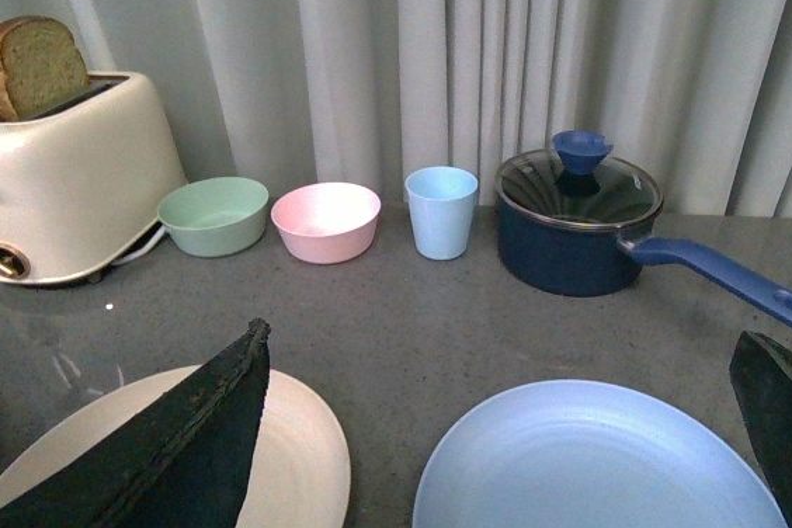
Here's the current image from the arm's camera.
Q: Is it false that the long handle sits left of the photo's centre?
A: yes
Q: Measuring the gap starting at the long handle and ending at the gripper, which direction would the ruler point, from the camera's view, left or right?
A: left
